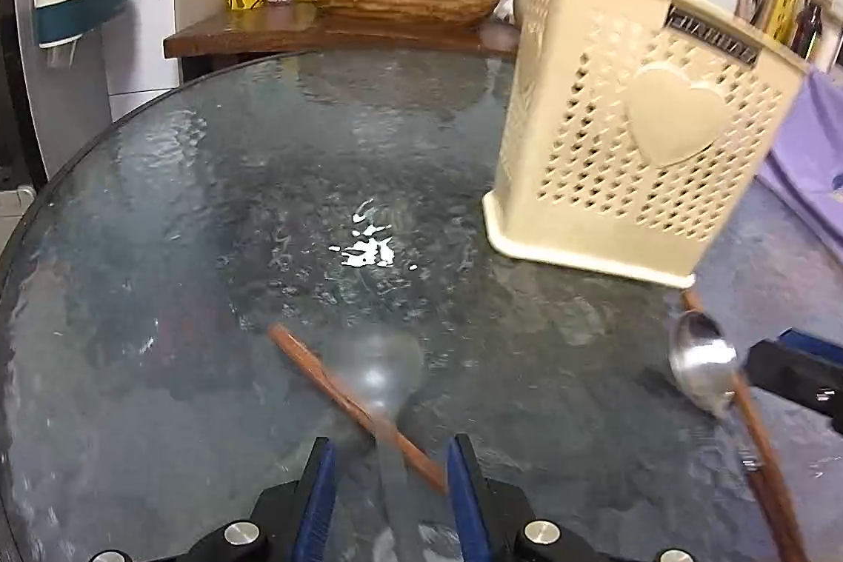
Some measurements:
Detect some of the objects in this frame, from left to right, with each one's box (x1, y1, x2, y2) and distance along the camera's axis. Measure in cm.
- brown wooden chopstick: [267, 324, 447, 493]; 17.3 cm
- metal spoon: [668, 310, 738, 421]; 17.0 cm

